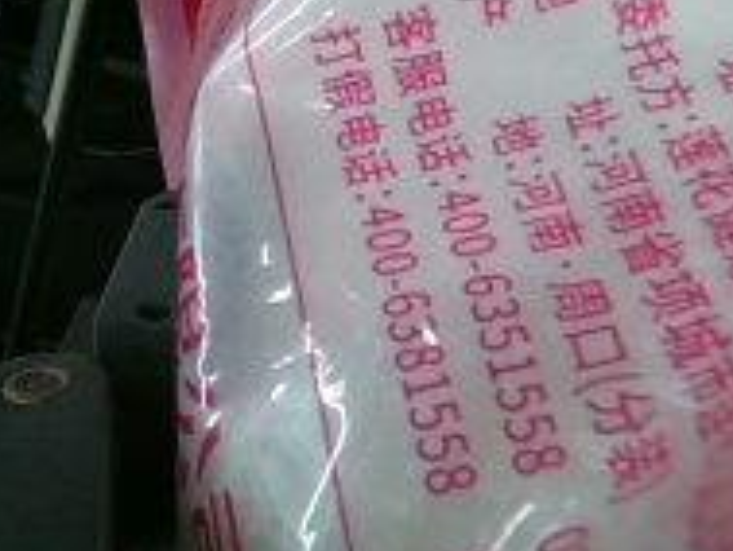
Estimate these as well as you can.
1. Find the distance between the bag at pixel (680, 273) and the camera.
7.9 cm
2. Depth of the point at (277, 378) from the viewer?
8.0 cm
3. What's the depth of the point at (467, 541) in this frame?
7.2 cm
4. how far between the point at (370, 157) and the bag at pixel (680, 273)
3.1 cm
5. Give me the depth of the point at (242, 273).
8.4 cm
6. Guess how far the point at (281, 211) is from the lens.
8.5 cm
